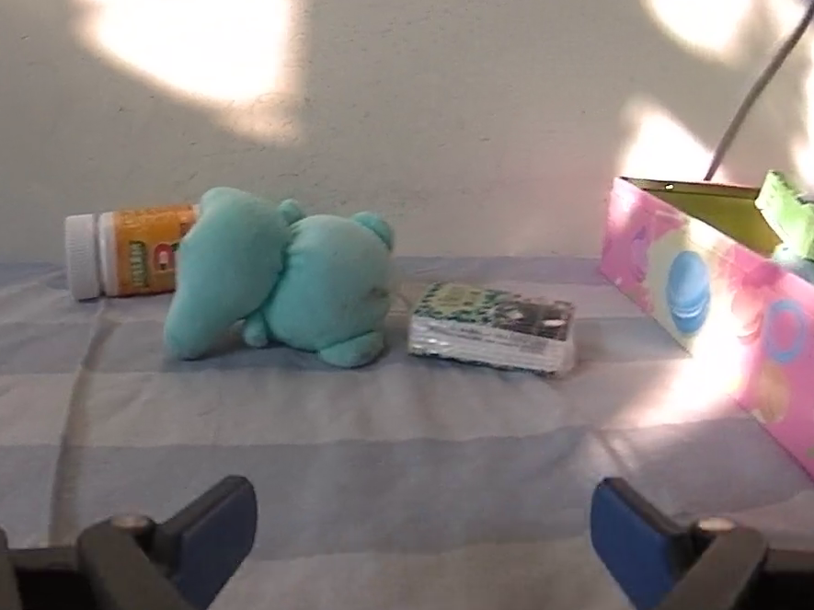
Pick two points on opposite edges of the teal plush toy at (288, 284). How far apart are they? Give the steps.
Real size ≈ 10.4 cm
Edges: (176, 269), (389, 298)
Size in pixels = √((389 − 176)² + (298 − 269)²) = 215 px
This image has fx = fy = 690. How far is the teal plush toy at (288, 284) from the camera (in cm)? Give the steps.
Depth = focal length × real size ÷ size in pixels = 690 × 10.4 ÷ 215 = 33.4 cm
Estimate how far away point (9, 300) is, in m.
0.37
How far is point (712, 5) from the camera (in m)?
0.47
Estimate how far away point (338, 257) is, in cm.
32.5
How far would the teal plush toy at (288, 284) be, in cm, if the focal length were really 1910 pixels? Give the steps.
Depth = focal length × real size ÷ size in pixels = 1910 × 10.4 ÷ 215 = 92.4 cm
